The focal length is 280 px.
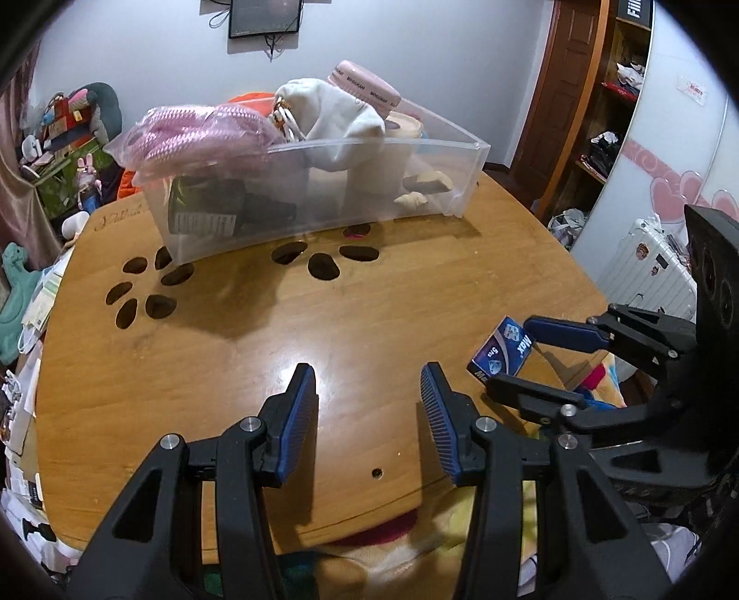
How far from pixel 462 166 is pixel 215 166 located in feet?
0.591

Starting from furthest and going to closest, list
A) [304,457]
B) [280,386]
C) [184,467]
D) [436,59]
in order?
[436,59]
[280,386]
[304,457]
[184,467]

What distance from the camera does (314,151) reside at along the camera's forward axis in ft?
0.486

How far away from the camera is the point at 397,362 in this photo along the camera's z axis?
148mm

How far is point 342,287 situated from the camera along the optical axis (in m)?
0.176

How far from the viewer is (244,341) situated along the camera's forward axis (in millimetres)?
143

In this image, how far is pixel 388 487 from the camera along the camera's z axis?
107mm

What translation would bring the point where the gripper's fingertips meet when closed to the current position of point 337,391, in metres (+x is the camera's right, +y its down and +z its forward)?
(-0.016, 0.011, 0.003)

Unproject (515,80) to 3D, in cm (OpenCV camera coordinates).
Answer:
(117.3, -176.2, 155.3)

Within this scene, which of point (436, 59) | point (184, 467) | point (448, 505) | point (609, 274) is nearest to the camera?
point (184, 467)

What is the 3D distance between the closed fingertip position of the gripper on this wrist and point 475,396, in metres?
0.062

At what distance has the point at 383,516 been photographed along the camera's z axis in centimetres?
9.8

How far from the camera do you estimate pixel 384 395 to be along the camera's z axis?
0.445 feet

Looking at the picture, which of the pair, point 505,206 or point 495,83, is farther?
point 495,83

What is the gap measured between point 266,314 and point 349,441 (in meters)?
0.085

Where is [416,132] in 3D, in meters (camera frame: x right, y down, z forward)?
(0.040, -0.140, 0.209)

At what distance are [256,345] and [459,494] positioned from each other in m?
0.167

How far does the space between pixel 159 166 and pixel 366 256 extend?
144 millimetres

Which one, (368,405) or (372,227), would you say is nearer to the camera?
(368,405)

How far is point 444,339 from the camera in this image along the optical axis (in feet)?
0.531

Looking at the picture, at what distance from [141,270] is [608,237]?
1.533 m

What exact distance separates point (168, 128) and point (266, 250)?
0.111m

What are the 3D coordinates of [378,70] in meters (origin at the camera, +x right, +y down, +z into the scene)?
(0.054, -1.450, 1.377)

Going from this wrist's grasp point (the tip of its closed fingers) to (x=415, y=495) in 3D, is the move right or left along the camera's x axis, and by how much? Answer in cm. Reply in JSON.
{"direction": "right", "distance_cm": 2.1}

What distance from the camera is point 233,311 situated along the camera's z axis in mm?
153

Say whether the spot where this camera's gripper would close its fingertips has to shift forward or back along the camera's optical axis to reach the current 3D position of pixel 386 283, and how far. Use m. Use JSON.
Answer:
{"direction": "forward", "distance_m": 0.053}

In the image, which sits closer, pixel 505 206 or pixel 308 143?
pixel 308 143
